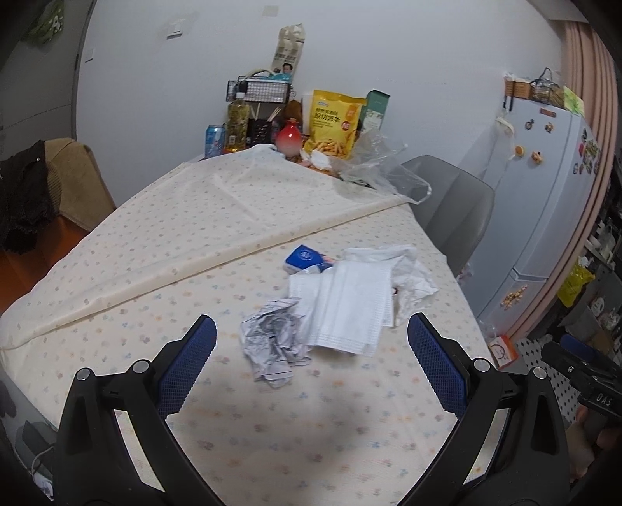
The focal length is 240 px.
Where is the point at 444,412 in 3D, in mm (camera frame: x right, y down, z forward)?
(145, 177, 185)

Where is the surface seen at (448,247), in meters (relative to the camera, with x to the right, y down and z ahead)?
(0.487, -0.006, 0.750)

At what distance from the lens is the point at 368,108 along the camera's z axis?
903 millimetres

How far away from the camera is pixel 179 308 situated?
23.9 centimetres

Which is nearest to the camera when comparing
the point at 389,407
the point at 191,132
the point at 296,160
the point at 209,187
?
the point at 389,407

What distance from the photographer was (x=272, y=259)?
34.7cm

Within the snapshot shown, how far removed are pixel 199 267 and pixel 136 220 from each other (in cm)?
20.3

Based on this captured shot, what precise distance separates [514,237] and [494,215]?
19.1 cm

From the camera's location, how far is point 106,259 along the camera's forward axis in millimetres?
260

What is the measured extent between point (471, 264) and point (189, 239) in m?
1.407

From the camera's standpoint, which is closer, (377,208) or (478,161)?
(377,208)

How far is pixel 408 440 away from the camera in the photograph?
0.523 ft

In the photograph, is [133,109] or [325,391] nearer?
[325,391]

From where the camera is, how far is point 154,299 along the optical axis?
0.238 meters

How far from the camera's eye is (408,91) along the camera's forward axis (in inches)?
35.31

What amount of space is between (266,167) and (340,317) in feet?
1.556

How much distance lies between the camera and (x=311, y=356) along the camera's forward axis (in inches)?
9.09

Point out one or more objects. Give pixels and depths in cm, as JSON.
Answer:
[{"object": "flat white tissue sheet", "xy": [348, 308], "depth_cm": 21.3}, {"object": "blue packet", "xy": [305, 259], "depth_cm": 32.9}, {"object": "crumpled printed paper", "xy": [274, 343], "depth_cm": 19.0}]
